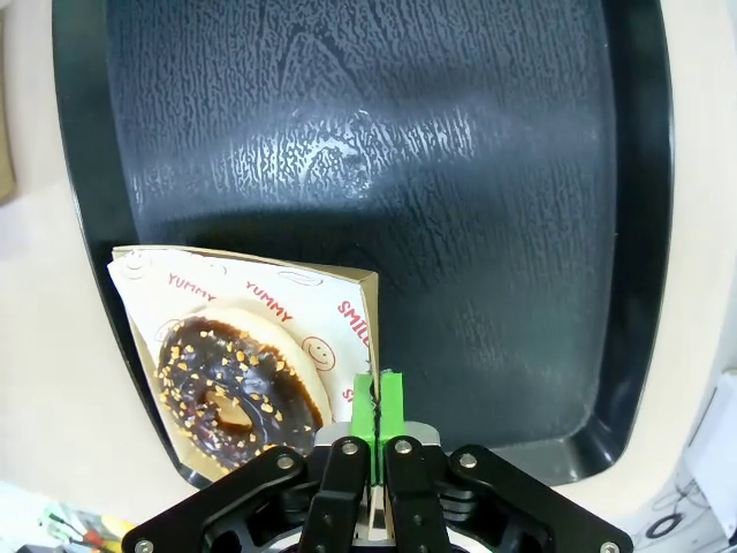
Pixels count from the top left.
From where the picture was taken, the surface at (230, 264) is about 157 millimetres away.
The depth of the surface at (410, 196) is 187 millimetres.
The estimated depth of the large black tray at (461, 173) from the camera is 181 millimetres.
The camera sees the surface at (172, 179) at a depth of 190 millimetres.
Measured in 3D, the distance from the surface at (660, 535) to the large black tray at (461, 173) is 2414 millimetres.
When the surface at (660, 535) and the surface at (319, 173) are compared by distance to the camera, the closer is the surface at (319, 173).
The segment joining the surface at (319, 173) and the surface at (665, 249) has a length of 166 millimetres.
